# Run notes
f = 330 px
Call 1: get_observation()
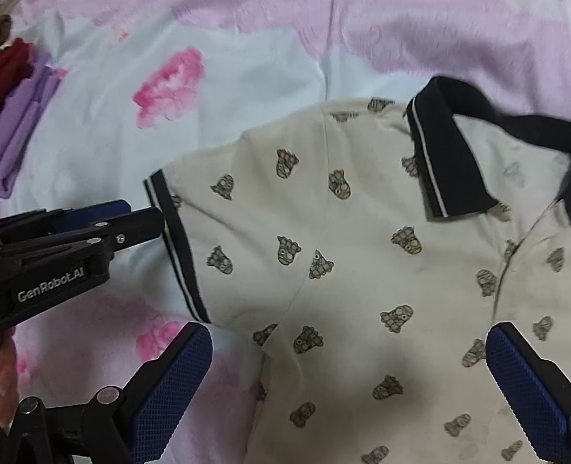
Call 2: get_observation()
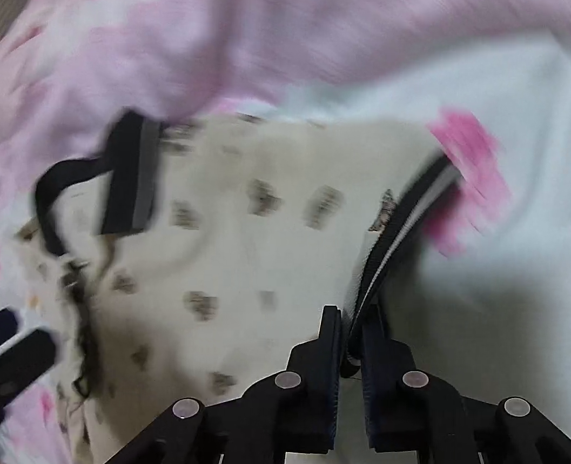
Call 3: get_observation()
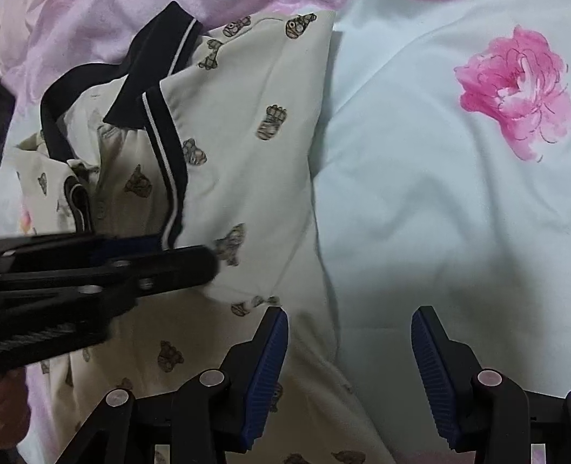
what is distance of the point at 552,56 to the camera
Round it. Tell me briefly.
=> 11 centimeters from the camera.
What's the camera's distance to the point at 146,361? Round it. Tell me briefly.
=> It's roughly 19 centimeters from the lens.
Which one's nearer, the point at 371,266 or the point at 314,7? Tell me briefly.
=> The point at 371,266 is closer.
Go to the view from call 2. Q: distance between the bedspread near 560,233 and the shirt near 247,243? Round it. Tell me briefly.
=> The distance is about 17 centimeters.
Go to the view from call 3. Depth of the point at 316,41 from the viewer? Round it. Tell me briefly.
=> Around 16 centimeters.
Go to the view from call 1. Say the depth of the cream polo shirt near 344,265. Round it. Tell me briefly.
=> Close to 22 centimeters.
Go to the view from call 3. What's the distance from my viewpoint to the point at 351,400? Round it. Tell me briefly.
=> That's 15 centimeters.
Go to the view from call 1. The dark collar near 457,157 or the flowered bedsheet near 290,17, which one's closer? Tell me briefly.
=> Pretty sure it's the dark collar.
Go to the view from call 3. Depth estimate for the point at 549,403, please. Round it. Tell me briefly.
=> Somewhere near 6 centimeters.
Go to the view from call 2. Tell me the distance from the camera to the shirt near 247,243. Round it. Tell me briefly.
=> Close to 19 centimeters.
